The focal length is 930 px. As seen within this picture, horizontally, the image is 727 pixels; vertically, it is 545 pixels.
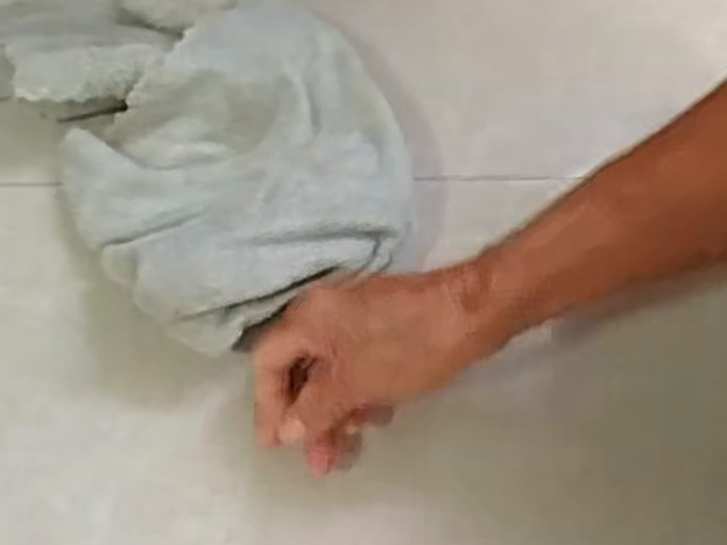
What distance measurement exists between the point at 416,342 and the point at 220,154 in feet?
0.593

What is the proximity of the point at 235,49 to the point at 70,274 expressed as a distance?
0.150 meters

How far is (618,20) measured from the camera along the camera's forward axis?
569 millimetres

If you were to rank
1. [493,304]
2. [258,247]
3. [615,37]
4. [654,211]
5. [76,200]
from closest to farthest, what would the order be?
[654,211], [493,304], [258,247], [76,200], [615,37]

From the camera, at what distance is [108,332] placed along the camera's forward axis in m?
0.479

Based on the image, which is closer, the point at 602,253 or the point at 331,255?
the point at 602,253

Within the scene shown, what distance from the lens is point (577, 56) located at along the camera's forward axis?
0.558 metres

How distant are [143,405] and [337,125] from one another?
18.2 centimetres

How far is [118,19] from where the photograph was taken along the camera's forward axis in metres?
0.535

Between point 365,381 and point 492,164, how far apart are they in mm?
184

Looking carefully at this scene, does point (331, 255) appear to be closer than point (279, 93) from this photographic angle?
Yes

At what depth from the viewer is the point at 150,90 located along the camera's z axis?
1.633 ft

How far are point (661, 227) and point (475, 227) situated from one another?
0.183 m

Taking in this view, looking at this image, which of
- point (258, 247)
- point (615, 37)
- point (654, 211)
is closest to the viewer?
point (654, 211)

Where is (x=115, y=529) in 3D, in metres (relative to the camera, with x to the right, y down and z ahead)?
(-0.120, 0.124, 0.447)

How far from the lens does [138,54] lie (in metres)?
0.495

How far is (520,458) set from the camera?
1.535 feet

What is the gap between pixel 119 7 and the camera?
0.530 meters

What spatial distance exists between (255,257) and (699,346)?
238 mm

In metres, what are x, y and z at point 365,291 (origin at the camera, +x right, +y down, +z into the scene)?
(0.001, 0.008, 0.403)

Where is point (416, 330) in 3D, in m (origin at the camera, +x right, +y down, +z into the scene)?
(0.023, 0.025, 0.396)

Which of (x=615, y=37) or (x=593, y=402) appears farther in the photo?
(x=615, y=37)

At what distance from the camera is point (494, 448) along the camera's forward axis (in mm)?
469
